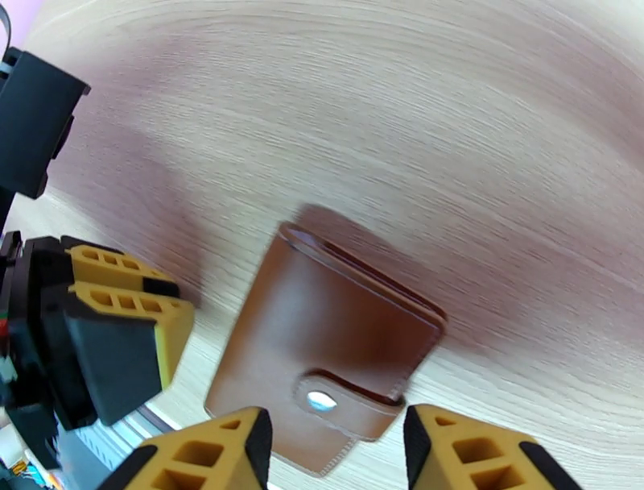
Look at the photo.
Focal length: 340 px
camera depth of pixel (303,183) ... 137 mm
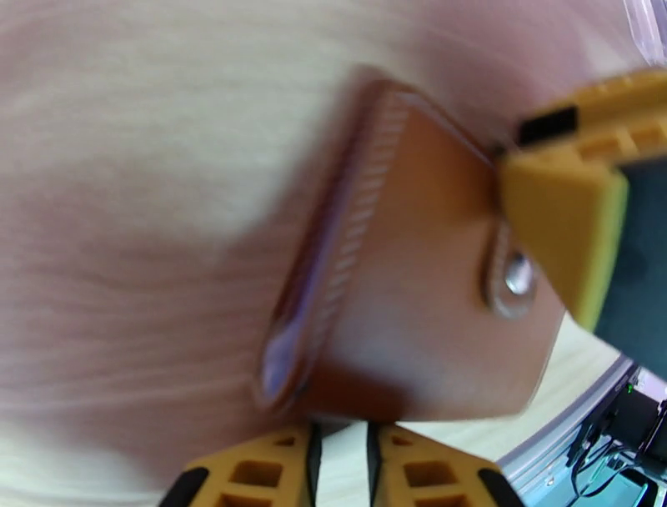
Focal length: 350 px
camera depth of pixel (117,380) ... 64 mm
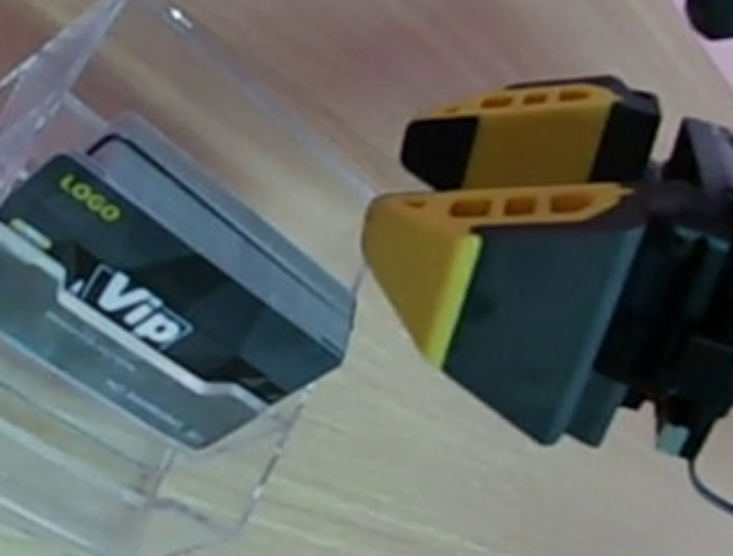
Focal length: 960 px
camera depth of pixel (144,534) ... 274 mm
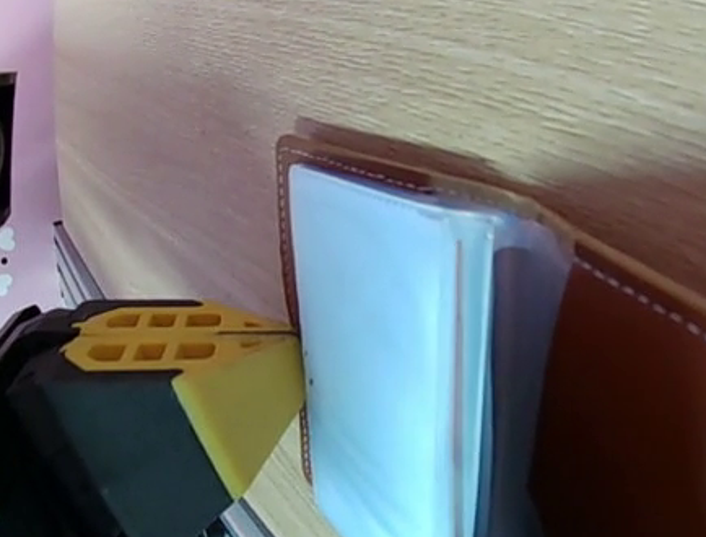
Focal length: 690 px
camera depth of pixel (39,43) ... 551 mm
